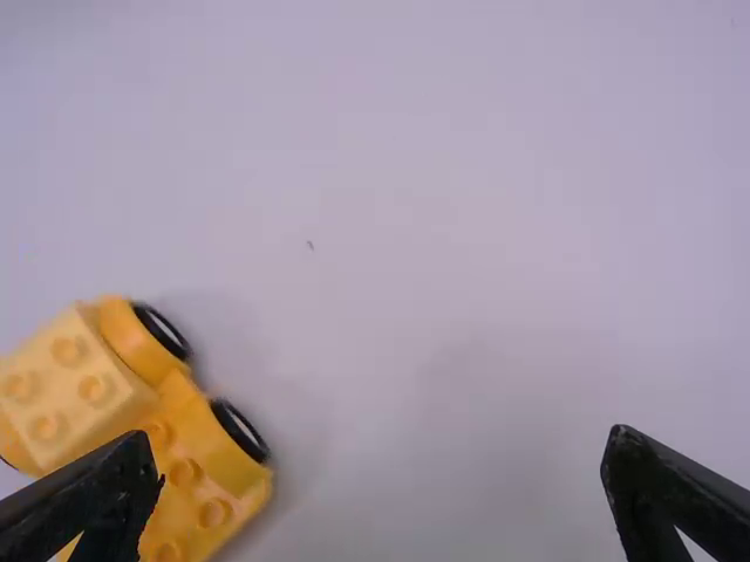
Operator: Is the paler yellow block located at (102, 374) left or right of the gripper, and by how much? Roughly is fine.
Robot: Should be 8 cm to the left.
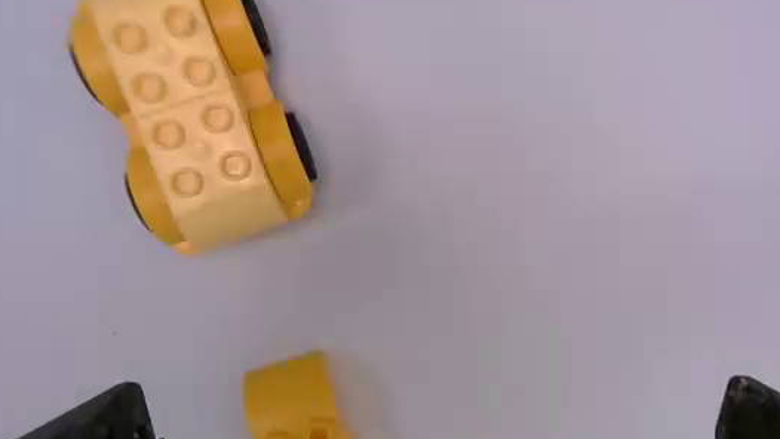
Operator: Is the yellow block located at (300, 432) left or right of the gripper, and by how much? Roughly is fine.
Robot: Should be 5 cm to the left.
